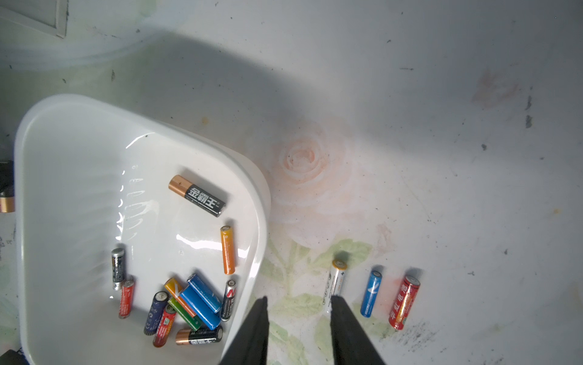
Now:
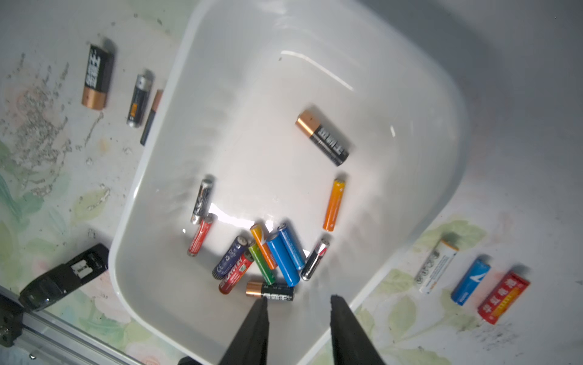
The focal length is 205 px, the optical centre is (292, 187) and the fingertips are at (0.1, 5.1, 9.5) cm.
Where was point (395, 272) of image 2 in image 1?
[306, 296]
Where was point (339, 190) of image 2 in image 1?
[225, 237]
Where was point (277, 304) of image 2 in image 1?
[206, 346]
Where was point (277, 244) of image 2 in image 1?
[190, 294]
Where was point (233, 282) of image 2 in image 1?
[162, 335]
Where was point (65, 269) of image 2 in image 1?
[14, 354]
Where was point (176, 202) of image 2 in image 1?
[92, 275]
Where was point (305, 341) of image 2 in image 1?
out of view
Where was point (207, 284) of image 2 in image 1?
[144, 341]
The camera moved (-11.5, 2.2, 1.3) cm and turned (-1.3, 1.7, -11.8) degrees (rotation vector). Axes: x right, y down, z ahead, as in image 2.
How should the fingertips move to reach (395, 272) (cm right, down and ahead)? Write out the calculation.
Same point in image 1: (306, 296)
Lens distortion: small
With the camera's turn undone = (306, 296) rotated by (1.3, -1.7, 11.8) degrees = (278, 290)
Shift in x = 278 - 395 = -117 px
Pixels from centre = 278 - 292 = -14 px
Depth = (focal length * move right - pixels from centre * move ahead) / shift = (205 * (-11.5) - (-14) * 1.3) / (-117) = (-2357.5 - (-18.2)) / (-117) = -2339.3 / (-117) = 20.0 cm
Right of the camera ≈ 10.0 cm
Down from the camera ≈ 7.8 cm
Offset = (right, down, depth) - fingertips = (10.0, 7.8, 20.0) - (0.1, 5.1, 9.5) = (9.9, 2.7, 10.5) cm
Between the fingers? no
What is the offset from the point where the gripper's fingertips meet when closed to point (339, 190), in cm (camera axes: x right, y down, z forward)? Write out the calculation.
Same point in image 1: (225, 237)
Lens distortion: small
With the camera's turn undone = (225, 237) rotated by (1.3, -1.7, 11.8) degrees = (210, 217)
Shift in x = 210 - 339 = -129 px
Pixels from centre = 210 - 292 = -82 px
Depth = (focal length * move right - pixels from centre * move ahead) / shift = (205 * (-11.5) - (-82) * 1.3) / (-129) = (-2357.5 - (-106.6)) / (-129) = -2250.9 / (-129) = 17.4 cm
Right of the camera = (x - centre x) * depth / focal length = (339 - 292) * 17.4 / 205 = 4.0 cm
Down from the camera = (y - centre y) * depth / focal length = (190 - 187) * 17.4 / 205 = 0.3 cm
Offset = (right, down, depth) - fingertips = (4.0, 0.3, 17.4) - (0.1, 5.1, 9.5) = (3.9, -4.8, 7.9) cm
Between the fingers? no
